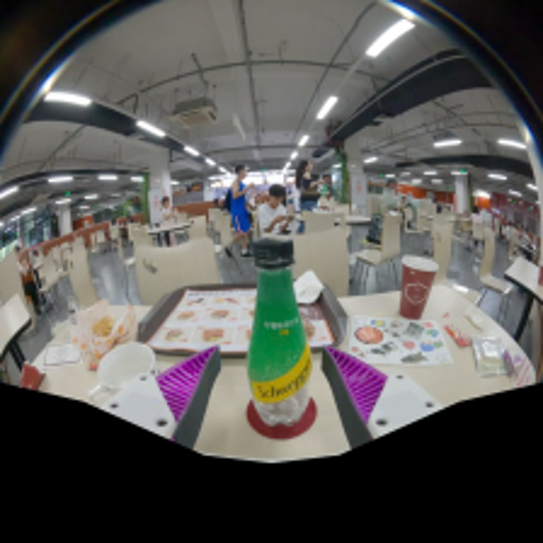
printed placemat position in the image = x=214, y=318
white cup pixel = x=124, y=367
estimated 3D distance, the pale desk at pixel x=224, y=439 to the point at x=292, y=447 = 8.0 cm.
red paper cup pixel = x=418, y=287
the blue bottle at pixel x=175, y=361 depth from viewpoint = Blue bottle not found.
